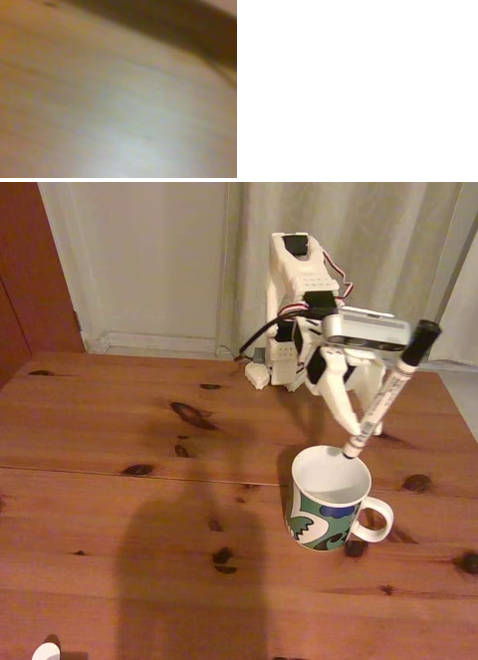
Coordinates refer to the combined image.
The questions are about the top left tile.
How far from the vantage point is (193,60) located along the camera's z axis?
10.9 centimetres

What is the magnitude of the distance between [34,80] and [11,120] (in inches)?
0.78

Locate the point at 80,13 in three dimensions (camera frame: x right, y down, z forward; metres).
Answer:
(-0.020, -0.039, 0.115)

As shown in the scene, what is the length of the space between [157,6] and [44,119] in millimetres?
85

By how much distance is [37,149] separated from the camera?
0.09m

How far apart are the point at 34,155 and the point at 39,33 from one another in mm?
58

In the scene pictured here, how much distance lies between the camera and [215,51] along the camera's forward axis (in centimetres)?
11.3

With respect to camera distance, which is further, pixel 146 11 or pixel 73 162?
pixel 146 11

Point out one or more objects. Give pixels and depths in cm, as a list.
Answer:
- blurred desk (48, 110): 9.2 cm

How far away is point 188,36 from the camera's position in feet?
0.38

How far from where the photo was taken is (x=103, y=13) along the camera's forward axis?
117 millimetres

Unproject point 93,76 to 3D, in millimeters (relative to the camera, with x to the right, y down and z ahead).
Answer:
(-12, -5, 100)

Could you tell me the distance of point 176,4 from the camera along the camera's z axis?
124 mm

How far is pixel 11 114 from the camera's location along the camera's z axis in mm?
89

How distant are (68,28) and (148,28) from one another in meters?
0.04

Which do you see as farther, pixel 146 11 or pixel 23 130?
pixel 146 11

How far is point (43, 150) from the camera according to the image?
0.278 feet
